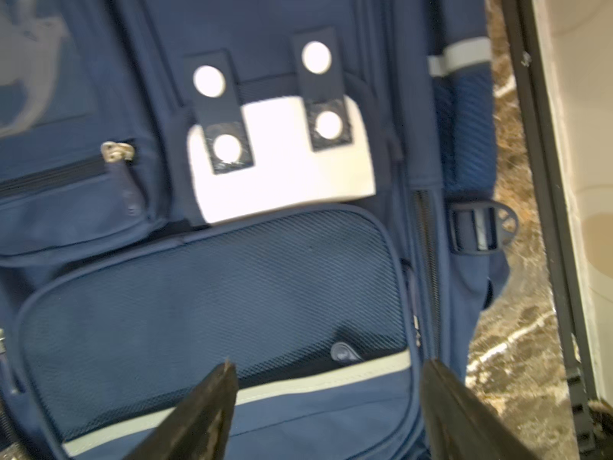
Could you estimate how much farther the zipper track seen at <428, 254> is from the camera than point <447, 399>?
8 centimetres

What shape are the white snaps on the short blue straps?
They are round.

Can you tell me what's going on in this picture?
A navy blue bag with zips, mesh and a white panel lies on a brown marbled surface, with two dark gripper fingers reaching in from the bottom.

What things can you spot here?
Blue bag, zips, white panel, snap straps, plastic buckle, gripper fingers, marbled surface

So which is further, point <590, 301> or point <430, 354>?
point <590, 301>

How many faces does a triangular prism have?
Five faces

